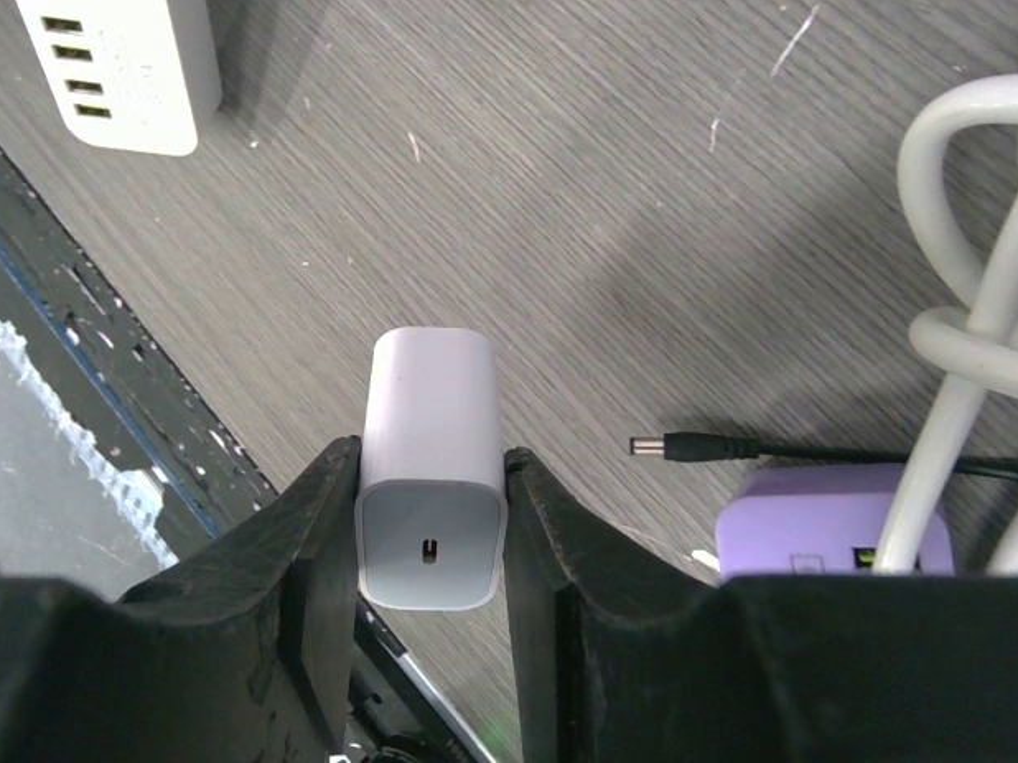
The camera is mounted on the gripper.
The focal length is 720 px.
A gripper sweeps horizontally across the image from the right edge to the left edge. Which does it pass first, the purple power strip or the small white charger block located at [429, 508]?
1) the small white charger block
2) the purple power strip
2
For the purple power strip to have a smaller x coordinate than the small white charger block located at [429, 508], which way must the x-axis increase across the image: left or right?
1) right
2) left
2
